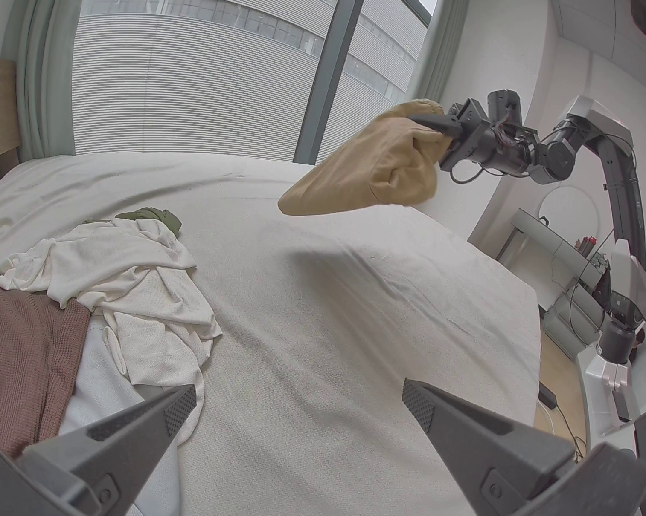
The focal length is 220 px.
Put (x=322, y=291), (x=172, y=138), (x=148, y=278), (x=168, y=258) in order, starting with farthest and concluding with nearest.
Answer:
1. (x=172, y=138)
2. (x=322, y=291)
3. (x=168, y=258)
4. (x=148, y=278)

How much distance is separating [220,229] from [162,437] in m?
0.380

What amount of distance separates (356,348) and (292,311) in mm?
95

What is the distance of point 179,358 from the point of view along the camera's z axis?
0.154m

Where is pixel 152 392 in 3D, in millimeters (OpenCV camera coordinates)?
(-131, 105, 122)

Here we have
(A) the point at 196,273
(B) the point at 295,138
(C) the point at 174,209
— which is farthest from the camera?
(B) the point at 295,138

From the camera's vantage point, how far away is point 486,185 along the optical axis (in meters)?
1.610

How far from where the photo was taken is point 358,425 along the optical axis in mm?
176

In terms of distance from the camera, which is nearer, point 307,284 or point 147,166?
point 307,284

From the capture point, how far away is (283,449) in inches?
5.50

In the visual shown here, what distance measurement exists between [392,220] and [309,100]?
1064 millimetres

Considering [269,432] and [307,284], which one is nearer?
[269,432]

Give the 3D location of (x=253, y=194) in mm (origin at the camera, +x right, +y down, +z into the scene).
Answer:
(-187, -176, 580)

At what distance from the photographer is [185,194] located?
1.511ft

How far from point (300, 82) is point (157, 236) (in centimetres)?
141.8

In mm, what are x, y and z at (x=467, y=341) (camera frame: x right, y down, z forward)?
(262, 142, 345)

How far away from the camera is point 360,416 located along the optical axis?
0.608ft

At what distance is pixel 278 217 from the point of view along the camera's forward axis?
50.1 centimetres

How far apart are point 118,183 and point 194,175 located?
0.231m

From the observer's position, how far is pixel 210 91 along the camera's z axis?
891mm

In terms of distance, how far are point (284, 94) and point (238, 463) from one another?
156.4cm

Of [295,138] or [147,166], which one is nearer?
[147,166]

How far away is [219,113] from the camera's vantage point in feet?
3.239
